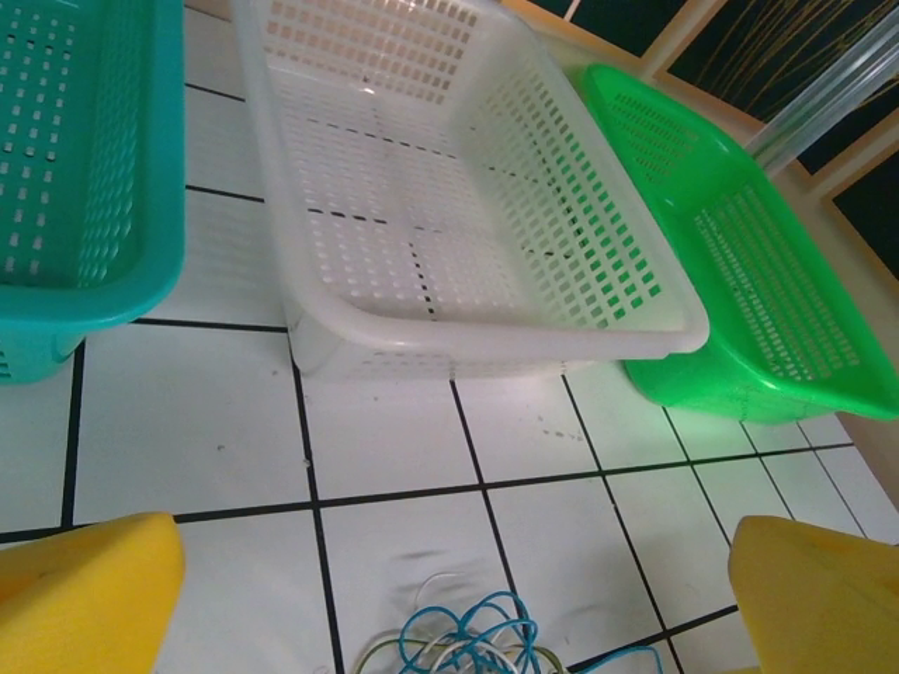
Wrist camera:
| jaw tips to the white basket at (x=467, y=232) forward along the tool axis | 14.3 inches |
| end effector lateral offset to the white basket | right: 0.5 inches |
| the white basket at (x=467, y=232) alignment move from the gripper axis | right: 0.5 inches / down: 1.8 inches |
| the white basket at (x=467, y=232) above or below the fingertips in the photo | above |
